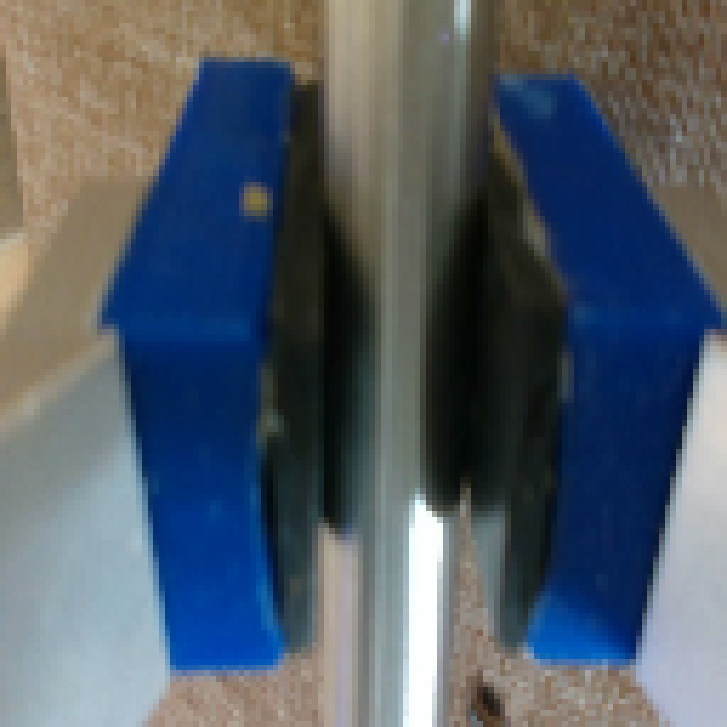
### What is the distance between the camera and the surface at (65, 59)? (in mm)
336 millimeters

### What's the distance to the surface at (48, 31) from the camera position? (in mm)
337 millimeters

### How far away does the surface at (105, 99) sit from the point where this was shot? (in mm)
332 millimeters

### In the actual world, the surface at (76, 150) is how far from the surface at (105, 99)? (in mm)
26 millimeters

### Looking at this photo, what's the depth of the surface at (474, 644)? (in mm)
321 millimeters

### Is the surface at (536, 690) less than 200 millimeters from the camera? (Y/N)
N

